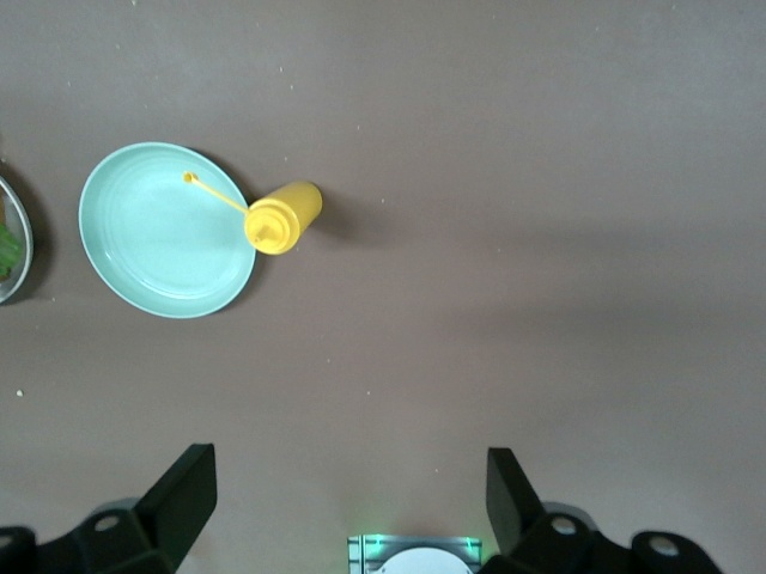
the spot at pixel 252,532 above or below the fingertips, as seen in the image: below
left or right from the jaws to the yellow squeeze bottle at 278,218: left
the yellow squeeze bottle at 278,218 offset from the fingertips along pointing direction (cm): 22.5
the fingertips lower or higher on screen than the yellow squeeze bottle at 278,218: lower
